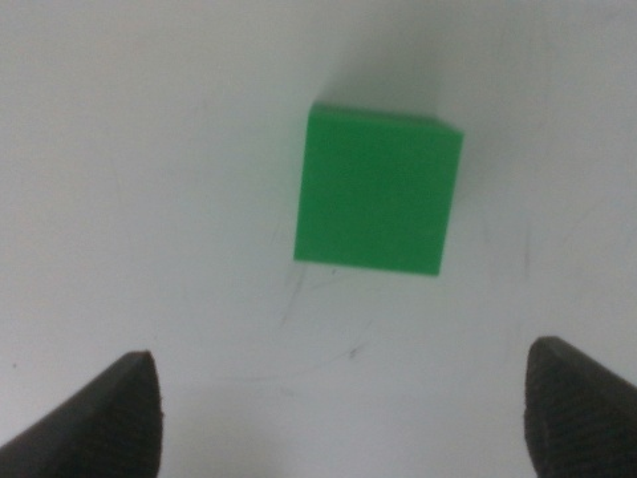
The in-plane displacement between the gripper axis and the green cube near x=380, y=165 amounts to 0.5in right and 1.0in up.
